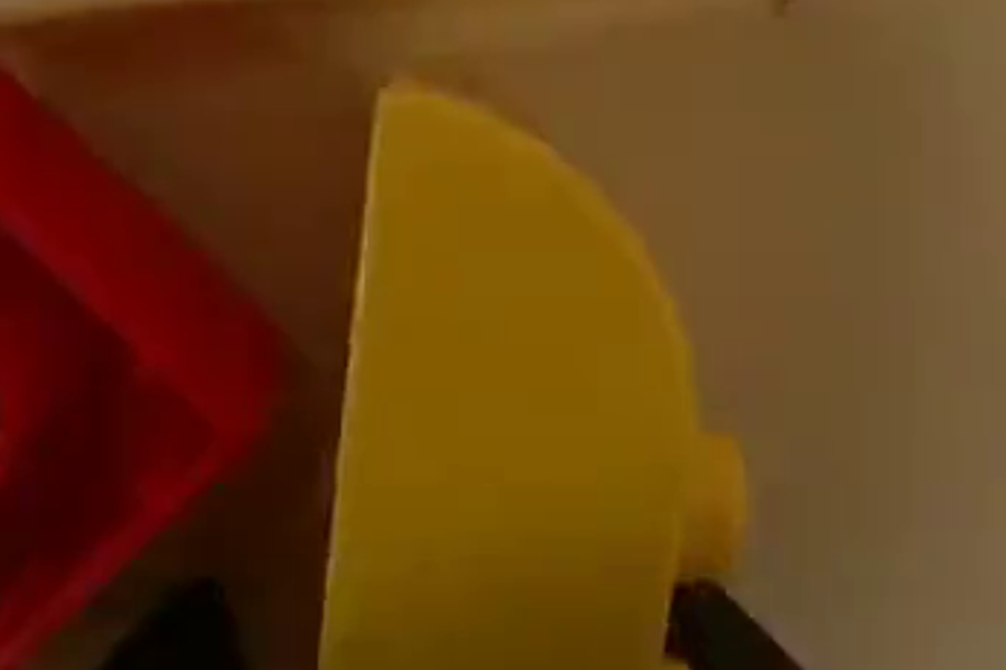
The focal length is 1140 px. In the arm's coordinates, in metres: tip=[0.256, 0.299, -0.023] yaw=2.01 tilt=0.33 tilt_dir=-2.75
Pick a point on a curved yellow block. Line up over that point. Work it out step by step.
Curved yellow block: pixel (497, 528)
Spot straight below the gripper: (442, 628)
Error right in the image: about 0.002 m
Error up in the image: about 0.019 m
Image right, in the arm's axes = (cos(yaw), sin(yaw)) = (cos(2.01), sin(2.01)) = (-0.425, 0.905)
Image up, in the arm's axes = (-sin(yaw), cos(yaw)) = (-0.905, -0.425)
Move = error right * image right + error up * image up = 0.002 * (-0.425, 0.905) + 0.019 * (-0.905, -0.425) = (-0.018, -0.006) m
Goal = tip + move = (0.256, 0.299) + (-0.018, -0.006) = (0.238, 0.293) m
Length of the move = sqrt((-0.018)^2 + (-0.006)^2) = 0.019 m
Lined up before the move (within 0.02 m)? 0.019 < 0.02, so yes
